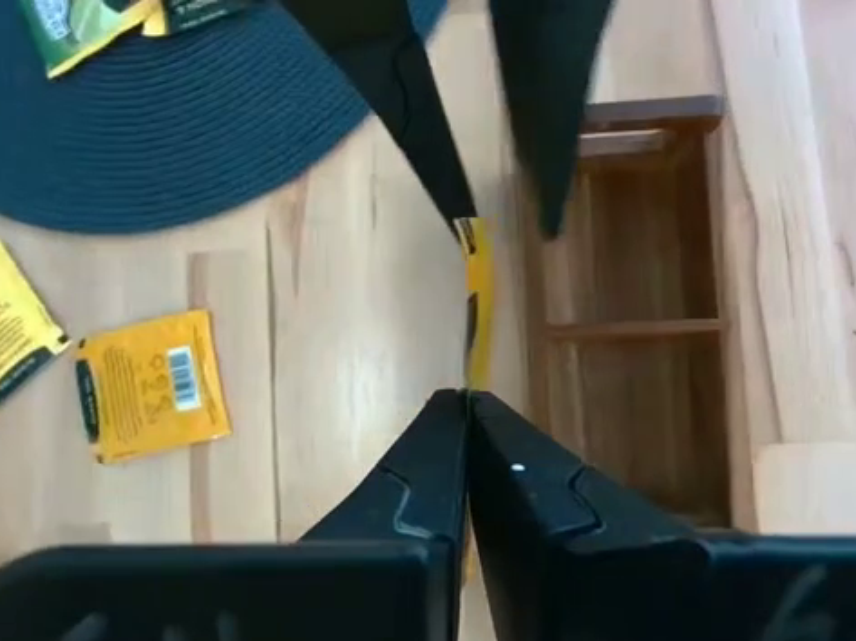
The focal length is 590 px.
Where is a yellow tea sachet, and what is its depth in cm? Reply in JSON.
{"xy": [145, 364], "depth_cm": 29.7}
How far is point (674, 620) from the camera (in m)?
0.040
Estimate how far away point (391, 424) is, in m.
0.280
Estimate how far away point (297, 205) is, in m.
0.298
